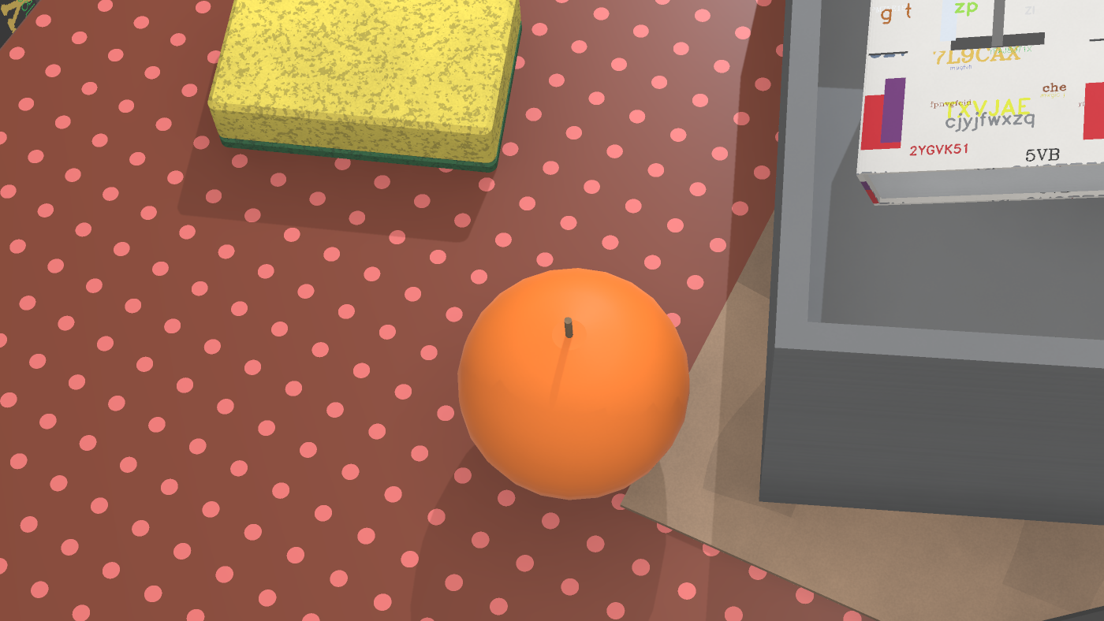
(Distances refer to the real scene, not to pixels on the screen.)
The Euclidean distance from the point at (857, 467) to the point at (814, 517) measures 1.5 in.
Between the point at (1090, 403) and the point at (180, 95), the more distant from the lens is the point at (180, 95).
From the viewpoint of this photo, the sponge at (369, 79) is 30.9 in away.
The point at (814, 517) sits 28.5 in from the camera.
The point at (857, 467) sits 27.3 in from the camera.
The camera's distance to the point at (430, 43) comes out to 31.2 in.
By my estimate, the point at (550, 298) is 27.1 in from the camera.
